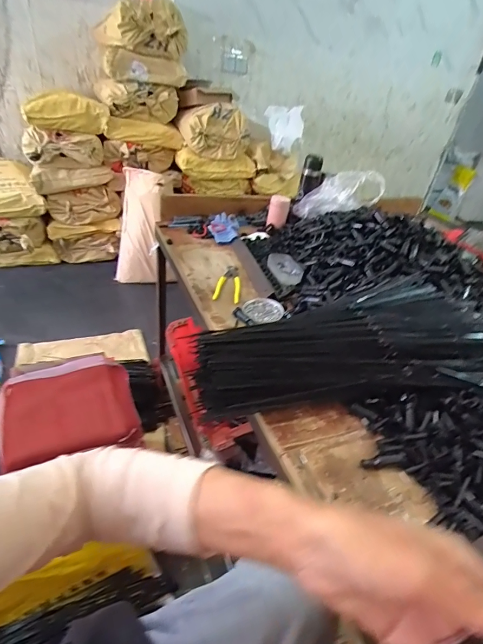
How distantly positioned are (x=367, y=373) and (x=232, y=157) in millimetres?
1803

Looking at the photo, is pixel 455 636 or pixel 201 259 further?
pixel 201 259

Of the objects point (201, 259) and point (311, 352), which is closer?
point (311, 352)

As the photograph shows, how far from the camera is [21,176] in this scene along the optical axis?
197.6cm

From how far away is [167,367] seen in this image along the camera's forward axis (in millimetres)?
1469

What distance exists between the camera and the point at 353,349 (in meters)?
0.615

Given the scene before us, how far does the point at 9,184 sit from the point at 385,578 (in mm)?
2358

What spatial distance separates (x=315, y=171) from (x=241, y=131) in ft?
3.476

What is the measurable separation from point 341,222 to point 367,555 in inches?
37.59

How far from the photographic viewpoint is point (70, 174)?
195.2 cm

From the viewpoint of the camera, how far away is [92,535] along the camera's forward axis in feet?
1.027

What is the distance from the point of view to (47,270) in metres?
2.075

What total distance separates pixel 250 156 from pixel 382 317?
5.639 ft

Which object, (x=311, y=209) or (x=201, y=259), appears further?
(x=311, y=209)

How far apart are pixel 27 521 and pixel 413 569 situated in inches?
10.73

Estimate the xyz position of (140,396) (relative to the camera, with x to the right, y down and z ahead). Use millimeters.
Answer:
(-396, 292, 1423)

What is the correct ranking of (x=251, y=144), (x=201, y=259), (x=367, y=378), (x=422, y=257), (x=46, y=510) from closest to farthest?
1. (x=46, y=510)
2. (x=367, y=378)
3. (x=422, y=257)
4. (x=201, y=259)
5. (x=251, y=144)

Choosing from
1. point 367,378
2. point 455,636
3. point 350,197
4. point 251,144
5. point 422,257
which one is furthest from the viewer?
point 251,144

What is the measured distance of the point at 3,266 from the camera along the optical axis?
2.045m

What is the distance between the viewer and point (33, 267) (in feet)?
6.847

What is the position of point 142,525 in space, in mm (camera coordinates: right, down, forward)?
(-83, 170, 303)

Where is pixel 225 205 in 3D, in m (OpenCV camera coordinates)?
(-0.053, -0.390, 1.214)

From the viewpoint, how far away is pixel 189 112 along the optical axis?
6.675ft
